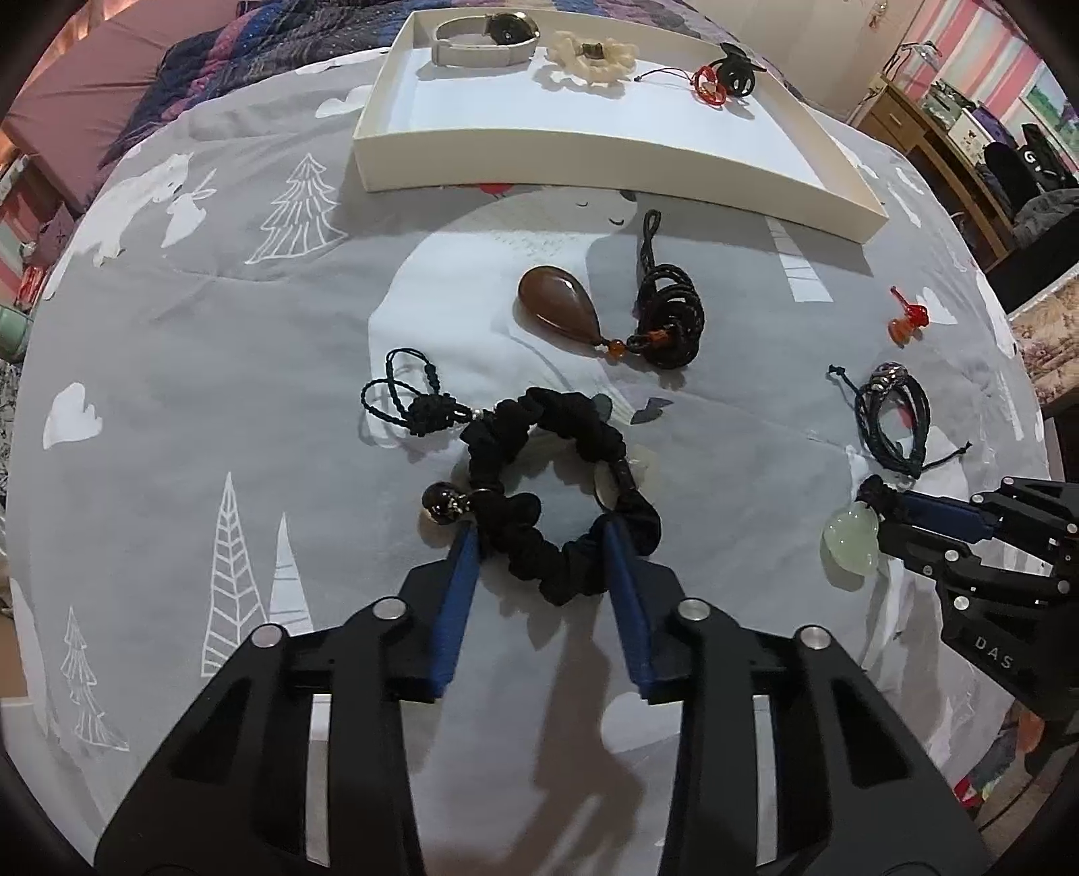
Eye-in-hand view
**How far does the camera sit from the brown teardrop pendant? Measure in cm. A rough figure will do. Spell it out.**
Fifteen centimetres.

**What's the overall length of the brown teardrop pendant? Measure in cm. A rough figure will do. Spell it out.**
Three centimetres.

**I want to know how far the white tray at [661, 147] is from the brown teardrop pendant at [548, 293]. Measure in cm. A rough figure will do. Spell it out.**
Nine centimetres.

